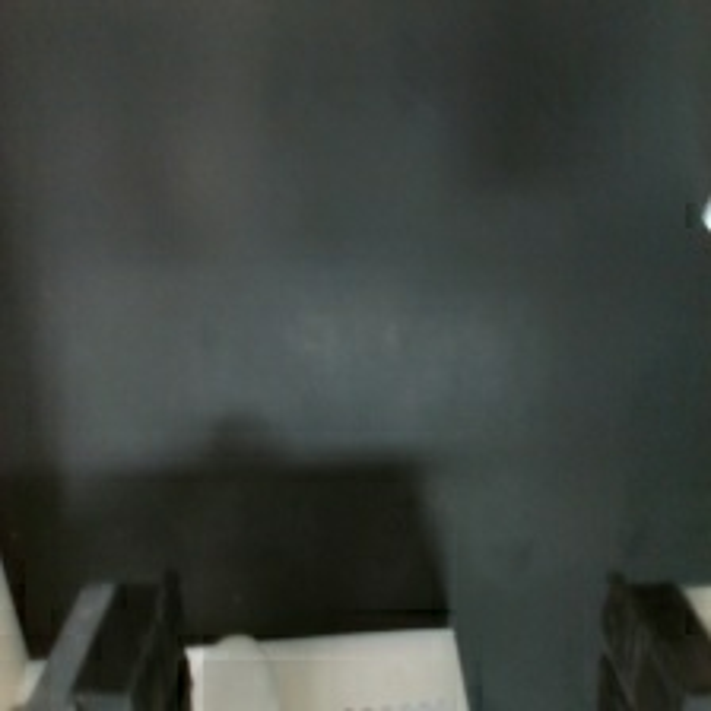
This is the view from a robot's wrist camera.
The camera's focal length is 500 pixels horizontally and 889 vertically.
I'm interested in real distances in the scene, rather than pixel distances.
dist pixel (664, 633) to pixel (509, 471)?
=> Just about 5.5 centimeters.
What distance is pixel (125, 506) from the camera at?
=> Depth: 11.8 centimeters.
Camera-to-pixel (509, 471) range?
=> Approximately 12.6 centimeters.
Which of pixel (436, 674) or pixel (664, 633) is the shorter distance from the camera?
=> Going with pixel (664, 633).
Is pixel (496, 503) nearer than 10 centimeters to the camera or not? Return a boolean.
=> false
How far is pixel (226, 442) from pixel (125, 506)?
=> approx 2.6 centimeters
